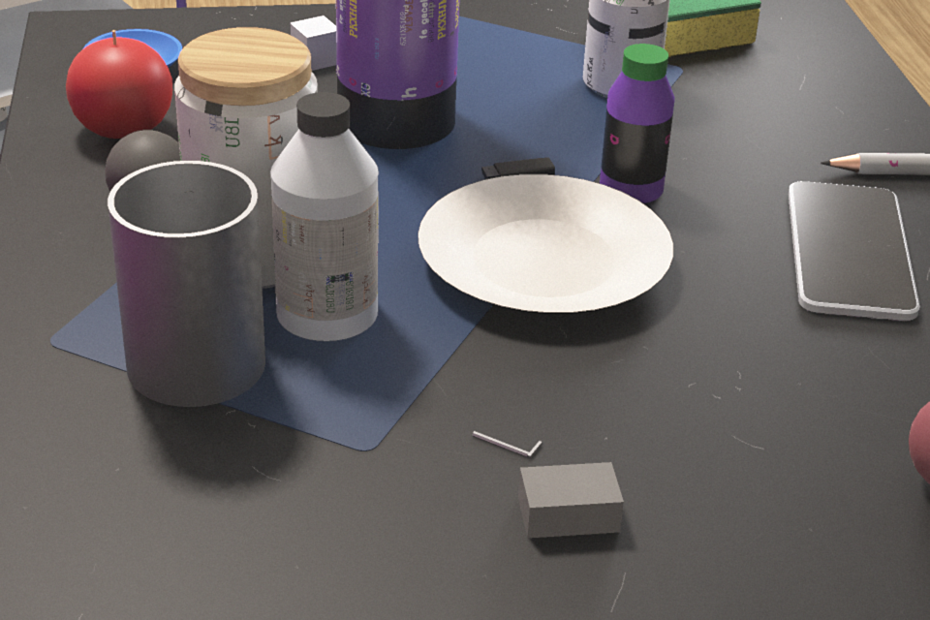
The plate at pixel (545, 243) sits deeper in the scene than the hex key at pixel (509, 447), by 0.168m.
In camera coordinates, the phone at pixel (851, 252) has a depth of 1.041m.
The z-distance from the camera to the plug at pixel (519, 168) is 1.114m.
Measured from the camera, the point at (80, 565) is 0.793m away.
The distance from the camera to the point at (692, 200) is 1.105m.
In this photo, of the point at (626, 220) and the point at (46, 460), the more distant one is the point at (626, 220).
